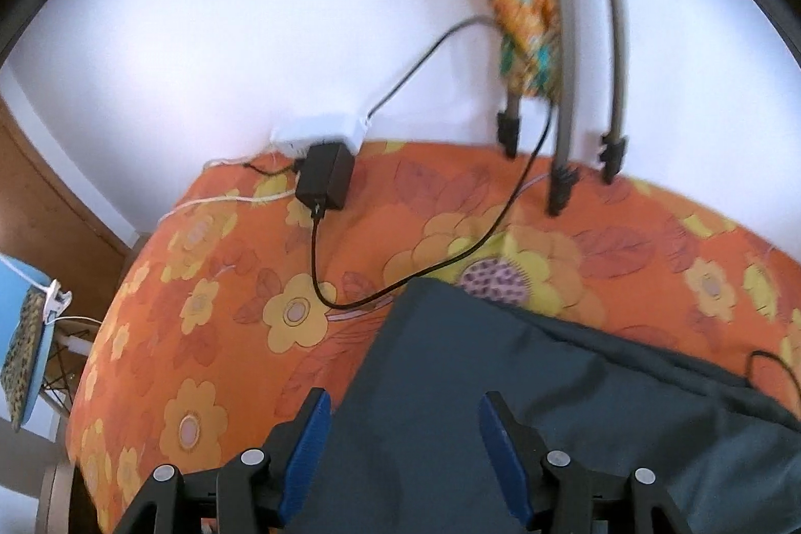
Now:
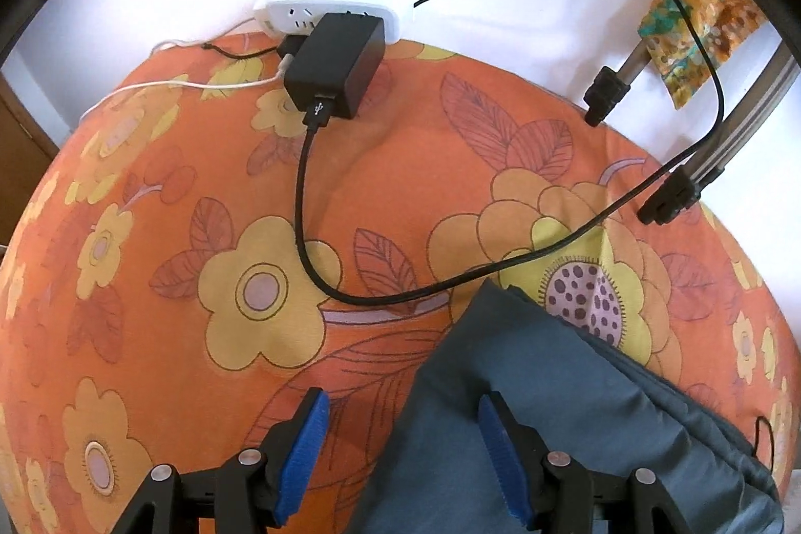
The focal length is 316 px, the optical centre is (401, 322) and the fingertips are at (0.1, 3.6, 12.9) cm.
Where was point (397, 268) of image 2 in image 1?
[365, 287]
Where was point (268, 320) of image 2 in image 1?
[299, 325]
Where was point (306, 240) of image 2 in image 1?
[319, 282]
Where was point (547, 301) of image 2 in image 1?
[460, 288]
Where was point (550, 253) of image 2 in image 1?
[461, 259]
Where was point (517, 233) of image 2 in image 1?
[438, 253]
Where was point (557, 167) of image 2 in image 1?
[473, 202]
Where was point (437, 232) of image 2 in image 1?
[389, 264]
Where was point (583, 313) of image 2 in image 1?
[487, 289]
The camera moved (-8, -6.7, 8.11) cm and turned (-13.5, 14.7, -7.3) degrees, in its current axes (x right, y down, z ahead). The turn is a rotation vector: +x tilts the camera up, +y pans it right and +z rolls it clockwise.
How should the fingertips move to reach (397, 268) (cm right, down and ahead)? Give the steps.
Same point in image 1: (365, 287)
Lens distortion: small
Without the rotation = (365, 287) rotated by (13.5, -14.7, 7.3) degrees = (284, 192)
Disparity in x = 284 − 397 = -113 px
Pixels from centre = 284 − 401 = -117 px
Depth = (focal length × move right − pixels from centre × move ahead) ÷ disparity = (316 × (-8) − (-117) × 8.11) ÷ (-113) = (-2528 − (-948.87)) ÷ (-113) = -1579.13 ÷ (-113) = 14.0 cm
Right of the camera = (x − centre x) × depth ÷ focal length = (397 − 401) × 14.0 ÷ 316 = -0.2 cm
Down from the camera = (y − centre y) × depth ÷ focal length = (268 − 322) × 14.0 ÷ 316 = -2.4 cm
From the fingertips = (right, down, depth) − fingertips = (-0.2, -2.4, 14.0) − (0.1, 3.6, 12.9) = (-0.3, -6.0, 1.1) cm
Would the fingertips close on that exact spot? no
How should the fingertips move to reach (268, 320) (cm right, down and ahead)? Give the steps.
Same point in image 1: (299, 325)
Lens distortion: small
Without the rotation = (299, 325) rotated by (13.5, -14.7, 7.3) degrees = (199, 223)
Disparity in y = 223 − 320 = -97 px
Pixels from centre = 223 − 322 = -99 px
Depth = (focal length × move down − pixels from centre × move ahead) ÷ disparity = (316 × (-6.7) − (-99) × 8.11) ÷ (-97) = (-2117.2 − (-802.89)) ÷ (-97) = -1314.31 ÷ (-97) = 13.5 cm
Right of the camera ≈ -6.1 cm
Down from the camera ≈ -0.1 cm
From the fingertips = (right, down, depth) − fingertips = (-6.1, -0.1, 13.5) − (0.1, 3.6, 12.9) = (-6.2, -3.7, 0.6) cm
Would the fingertips close on that exact spot? no
